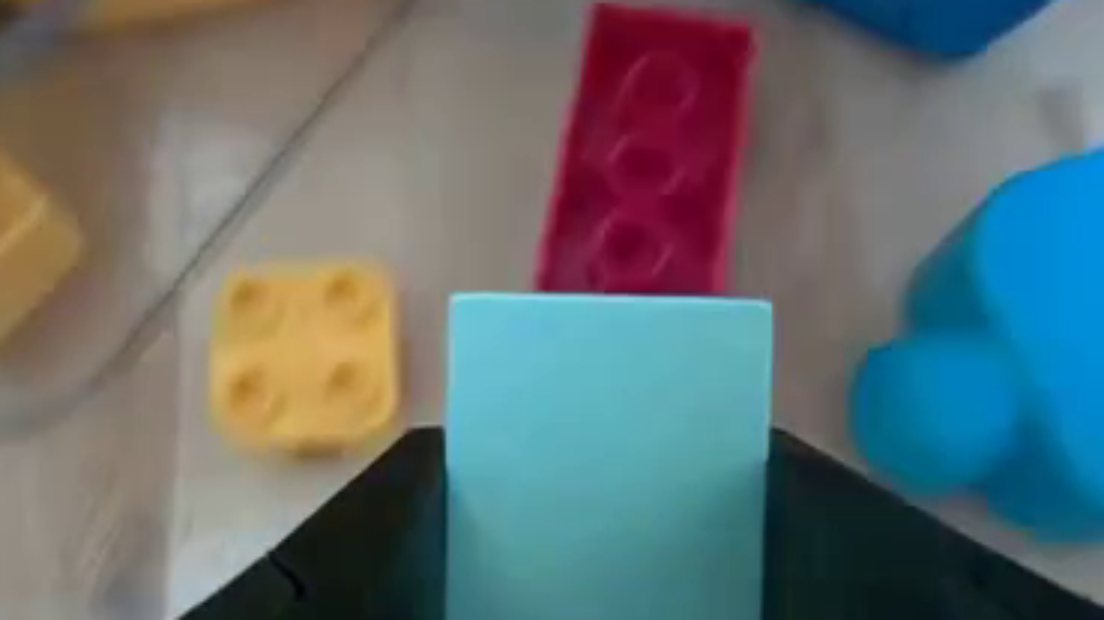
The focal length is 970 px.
Q: Would the studded yellow brick @ x=306, y=357 turn out narrow enough for fingers spreading to 50 millimetres?
A: Yes
Q: With the gripper camera fixed, should the studded yellow brick @ x=306, y=357 be shifted right or left to centre it horizontally?
A: right
